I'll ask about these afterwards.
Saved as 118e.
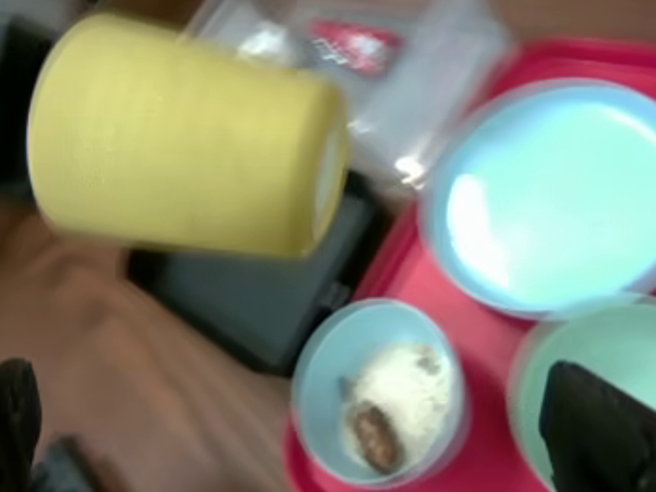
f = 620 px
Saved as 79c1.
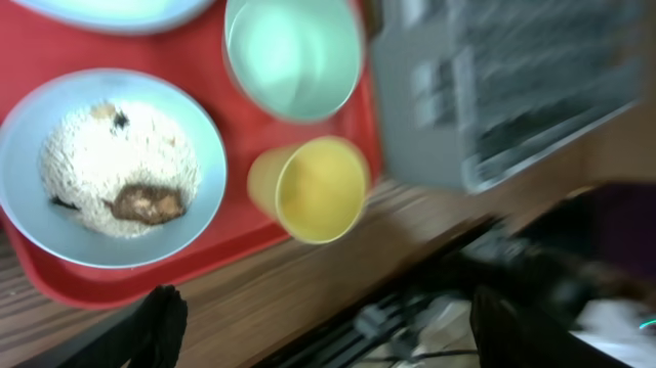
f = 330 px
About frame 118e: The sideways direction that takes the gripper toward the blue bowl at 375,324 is right.
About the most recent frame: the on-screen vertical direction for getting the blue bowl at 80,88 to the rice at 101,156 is down
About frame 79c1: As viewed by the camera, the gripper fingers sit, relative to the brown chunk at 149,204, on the right.
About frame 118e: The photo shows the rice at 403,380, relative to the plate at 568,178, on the left.
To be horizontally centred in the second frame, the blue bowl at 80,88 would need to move right.
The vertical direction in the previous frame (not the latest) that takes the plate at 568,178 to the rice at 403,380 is down.
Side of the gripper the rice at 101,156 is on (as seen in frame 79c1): left
